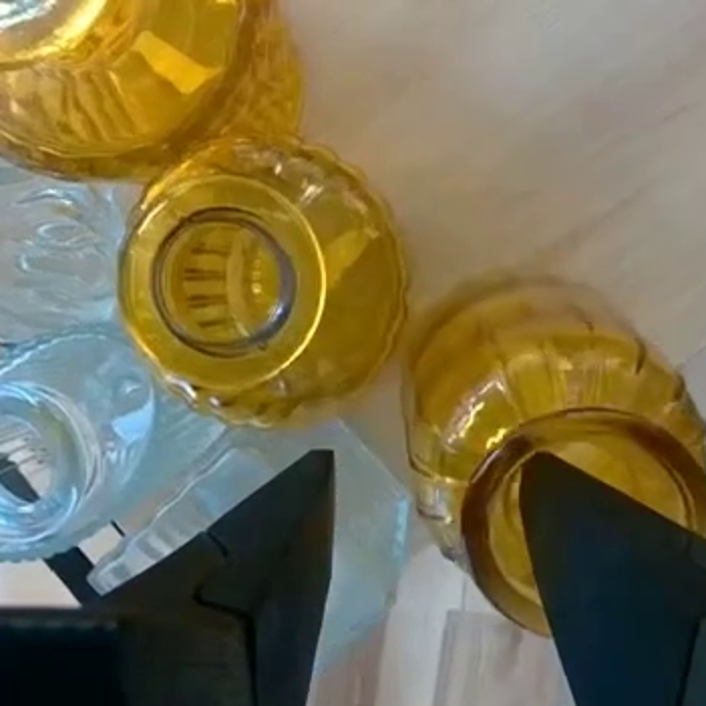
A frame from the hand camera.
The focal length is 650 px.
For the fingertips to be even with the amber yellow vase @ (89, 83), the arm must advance 2.4 cm.
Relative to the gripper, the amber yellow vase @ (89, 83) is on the left.
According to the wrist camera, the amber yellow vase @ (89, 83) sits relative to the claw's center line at 6.3 cm up.
